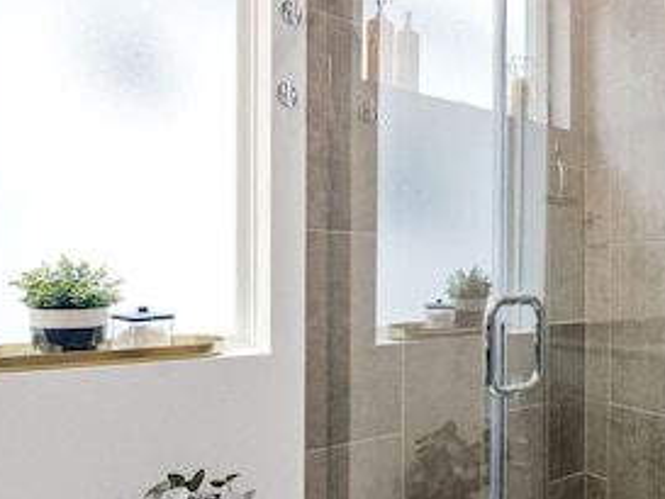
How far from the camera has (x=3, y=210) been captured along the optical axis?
1.45 meters

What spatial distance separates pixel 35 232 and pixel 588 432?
4.75ft

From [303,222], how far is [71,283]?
491mm

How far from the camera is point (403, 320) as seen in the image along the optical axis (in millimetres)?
1436

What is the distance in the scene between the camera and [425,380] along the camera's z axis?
140cm

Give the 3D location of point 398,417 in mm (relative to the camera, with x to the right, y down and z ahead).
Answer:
(179, 425, 1429)

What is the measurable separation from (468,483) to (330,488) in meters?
0.41

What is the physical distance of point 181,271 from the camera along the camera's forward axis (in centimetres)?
156

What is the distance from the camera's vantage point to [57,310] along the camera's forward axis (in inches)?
54.1

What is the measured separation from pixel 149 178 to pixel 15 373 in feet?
1.63

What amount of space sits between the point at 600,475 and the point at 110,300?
136 cm

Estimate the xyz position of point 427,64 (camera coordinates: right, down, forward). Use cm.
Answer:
(26, -47, 147)

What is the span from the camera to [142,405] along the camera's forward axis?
1393mm

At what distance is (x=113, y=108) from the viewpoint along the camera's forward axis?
1.53m

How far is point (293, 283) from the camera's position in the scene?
1.53 m

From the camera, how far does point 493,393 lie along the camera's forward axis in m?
1.16

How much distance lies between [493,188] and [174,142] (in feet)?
2.56

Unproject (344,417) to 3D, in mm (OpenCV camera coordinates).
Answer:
(53, 444, 1531)
